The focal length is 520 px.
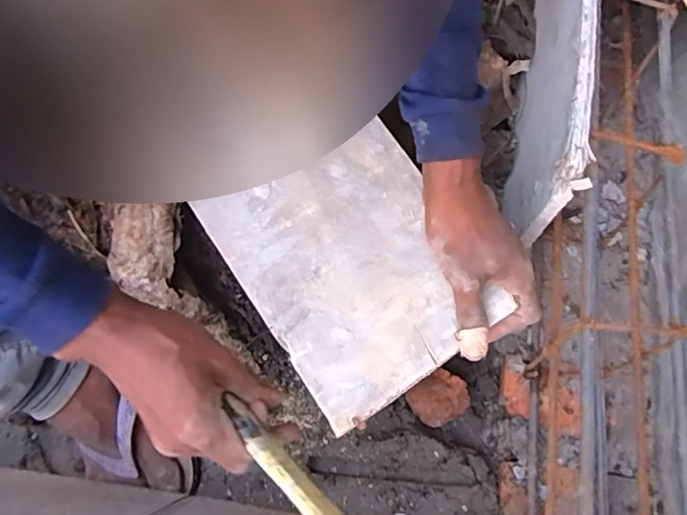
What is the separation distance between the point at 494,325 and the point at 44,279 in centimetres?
31.7

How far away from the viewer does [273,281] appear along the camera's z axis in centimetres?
43.7

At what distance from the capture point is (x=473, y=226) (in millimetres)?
378

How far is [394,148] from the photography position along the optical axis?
1.489ft

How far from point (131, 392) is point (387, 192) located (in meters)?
0.246

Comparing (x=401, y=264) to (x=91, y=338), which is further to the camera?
(x=401, y=264)

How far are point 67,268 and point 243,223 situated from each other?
14.0cm

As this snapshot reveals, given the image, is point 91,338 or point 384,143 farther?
point 384,143

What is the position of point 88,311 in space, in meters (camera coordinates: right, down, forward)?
(-0.160, 0.034, 0.347)

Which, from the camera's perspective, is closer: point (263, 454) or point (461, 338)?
point (263, 454)

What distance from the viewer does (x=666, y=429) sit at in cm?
48.9

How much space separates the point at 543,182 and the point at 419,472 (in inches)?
13.11

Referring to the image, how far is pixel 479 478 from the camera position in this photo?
0.548m

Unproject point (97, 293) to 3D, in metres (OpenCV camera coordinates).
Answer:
(-0.158, 0.023, 0.355)

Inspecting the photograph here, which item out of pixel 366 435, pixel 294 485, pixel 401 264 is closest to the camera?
pixel 294 485

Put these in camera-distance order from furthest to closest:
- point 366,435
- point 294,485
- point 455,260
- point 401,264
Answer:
point 366,435
point 401,264
point 455,260
point 294,485

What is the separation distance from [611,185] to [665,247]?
10.6 cm

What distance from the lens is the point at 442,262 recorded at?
0.397 m

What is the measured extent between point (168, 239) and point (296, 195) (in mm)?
148

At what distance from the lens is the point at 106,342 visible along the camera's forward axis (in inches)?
13.99

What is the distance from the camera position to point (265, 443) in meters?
0.369

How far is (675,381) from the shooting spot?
0.483m

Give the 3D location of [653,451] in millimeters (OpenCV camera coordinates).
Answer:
(310, 194, 494)
